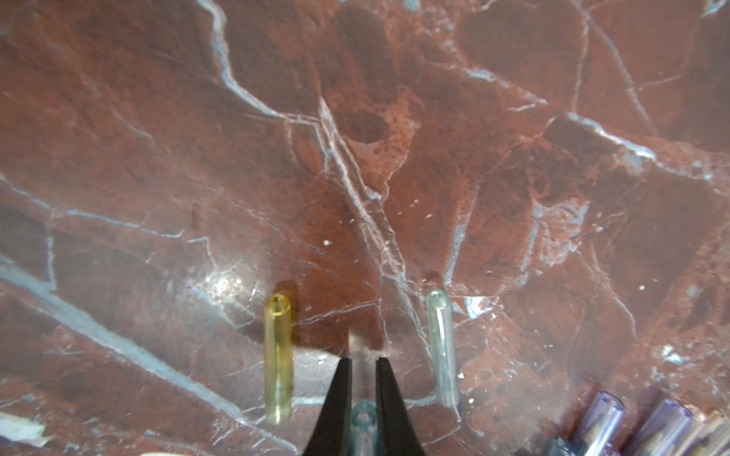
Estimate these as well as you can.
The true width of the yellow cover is 1 centimeter.
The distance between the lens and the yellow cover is 9 centimeters.
